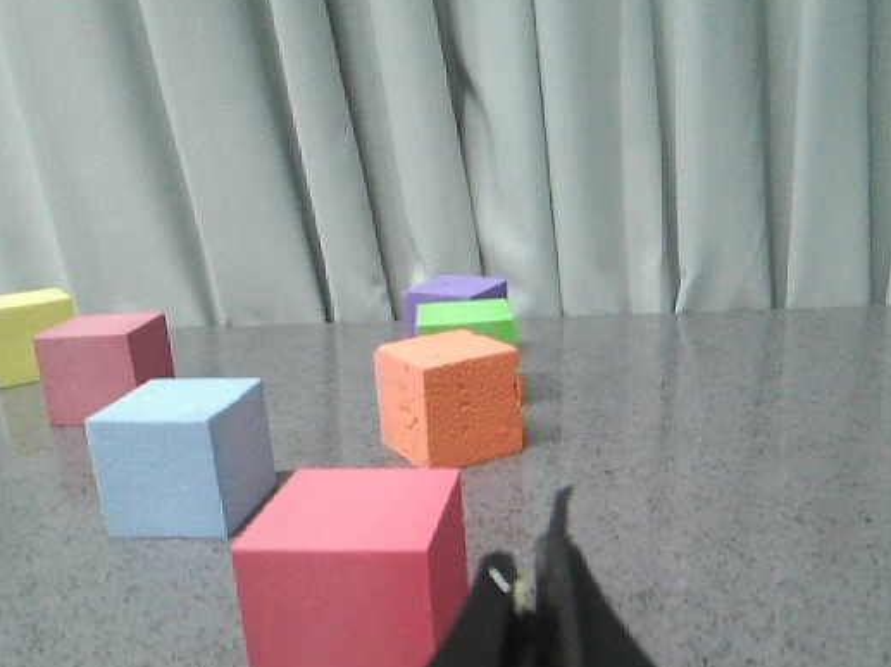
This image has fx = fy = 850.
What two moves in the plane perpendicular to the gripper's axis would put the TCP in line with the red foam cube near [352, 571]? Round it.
0.05 m left, 0.07 m down
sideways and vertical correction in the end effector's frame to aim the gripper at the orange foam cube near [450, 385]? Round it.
0.04 m left, 0.09 m down
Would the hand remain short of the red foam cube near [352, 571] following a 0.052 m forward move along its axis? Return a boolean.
true
